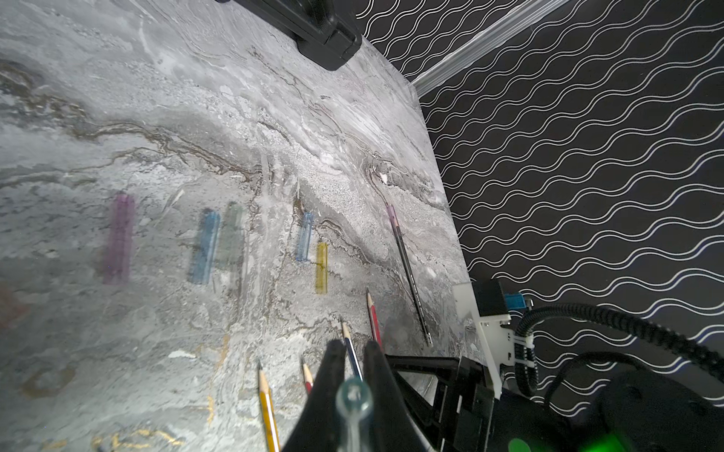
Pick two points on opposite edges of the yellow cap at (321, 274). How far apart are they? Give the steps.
Physical span ≈ 4.8 cm
Opposite edges: (321, 294), (323, 242)
Span in the image = √((323 − 321)² + (294 − 242)²) = 52 px
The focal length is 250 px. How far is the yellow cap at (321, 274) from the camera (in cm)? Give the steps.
Depth = focal length × physical span ÷ span in the image = 250 × 4.8 ÷ 52 = 23.1 cm
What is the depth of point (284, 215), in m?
0.234
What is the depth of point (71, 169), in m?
0.135
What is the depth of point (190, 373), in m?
0.148
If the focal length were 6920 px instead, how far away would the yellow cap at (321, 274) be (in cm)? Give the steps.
Depth = focal length × physical span ÷ span in the image = 6920 × 4.8 ÷ 52 = 638.8 cm
